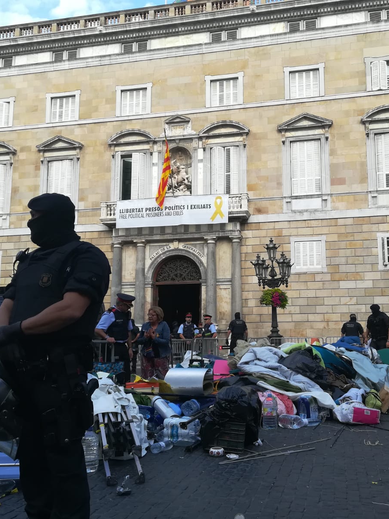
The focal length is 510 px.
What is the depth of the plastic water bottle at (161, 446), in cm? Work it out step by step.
Edge pixels: (150, 449), (173, 444)
Physical size ≈ 26.8 cm
Size in the image = √((173 − 150)² + (449 − 444)²) = 24 px
Depth = focal length × physical size / size in the image = 510 × 26.8 / 24 = 569.5 cm
